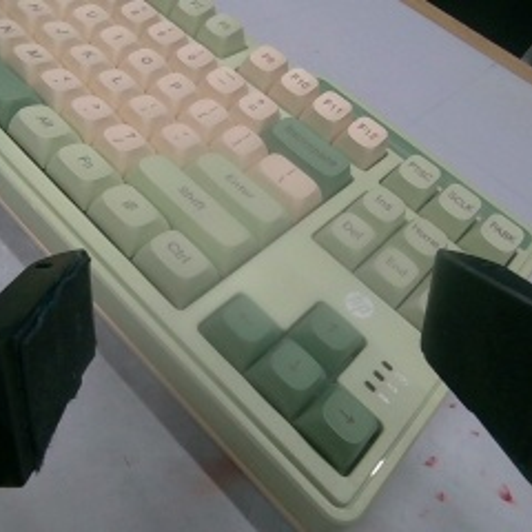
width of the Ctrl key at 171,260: 0.9 in
